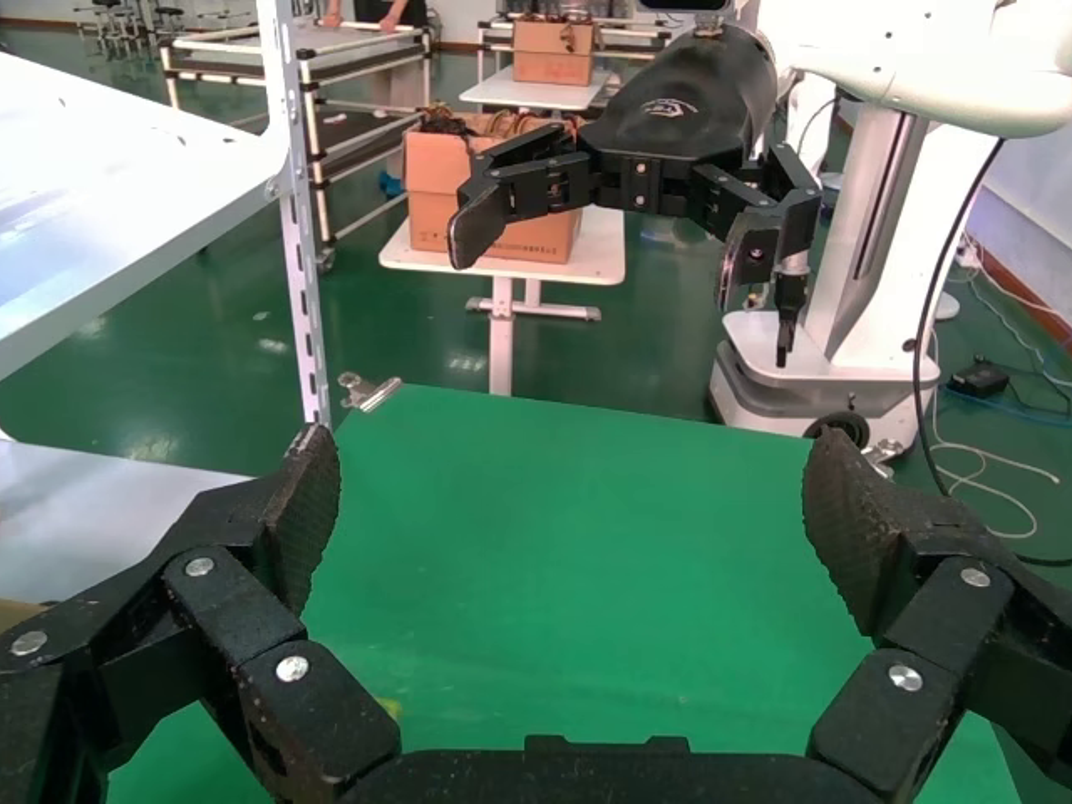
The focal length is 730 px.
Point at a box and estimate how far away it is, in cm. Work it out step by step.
Position in the image: (551, 42)
Edge pixels: (515, 50), (592, 55)
Apparent size = √((592 − 515)² + (55 − 50)²) = 77 px
True size ≈ 27.7 cm
Depth = focal length × true size / apparent size = 730 × 27.7 / 77 = 262.6 cm
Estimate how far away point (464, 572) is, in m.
0.623
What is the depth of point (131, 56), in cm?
395.9
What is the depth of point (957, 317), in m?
2.976
